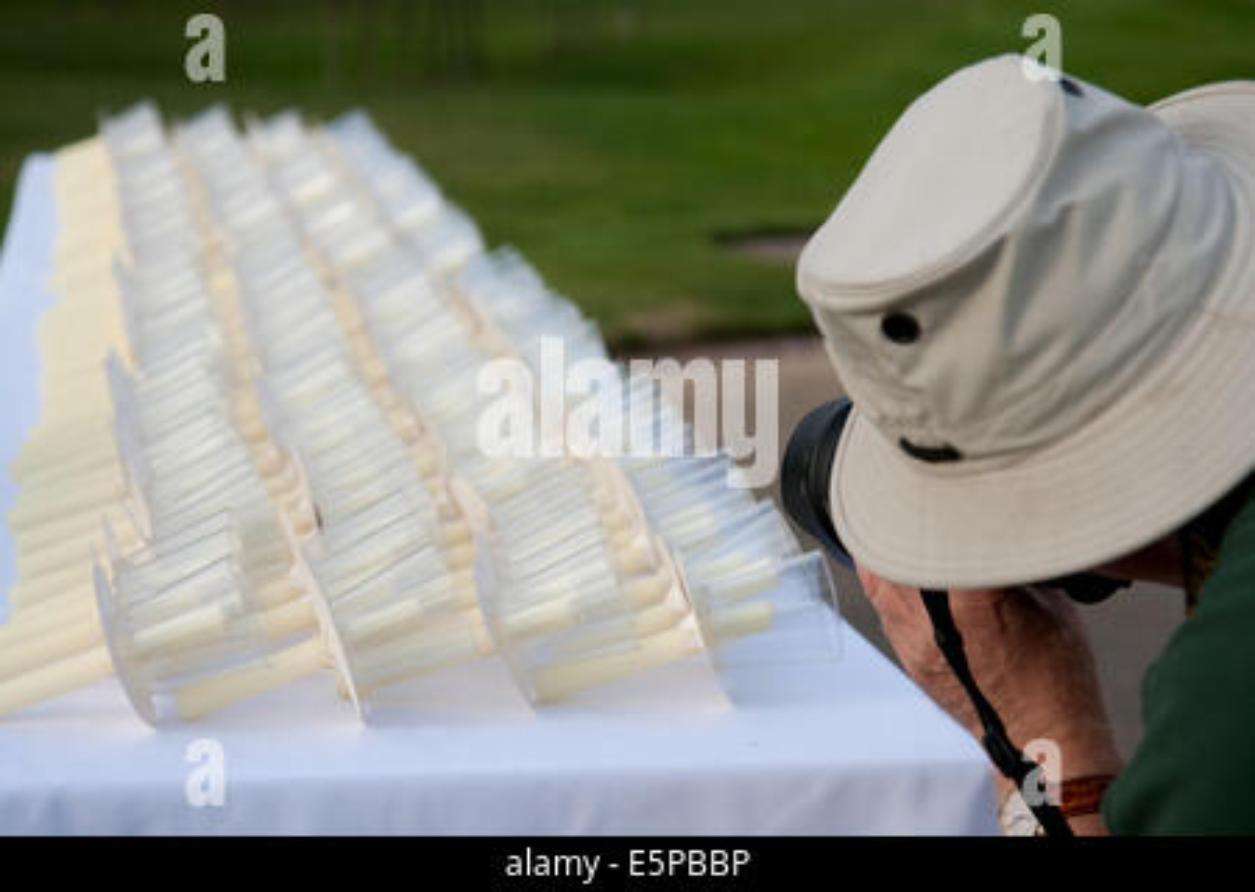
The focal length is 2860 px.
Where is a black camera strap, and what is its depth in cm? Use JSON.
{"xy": [988, 712], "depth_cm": 164.8}
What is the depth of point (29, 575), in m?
1.910
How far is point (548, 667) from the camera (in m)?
1.695
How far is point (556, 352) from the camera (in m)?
2.172
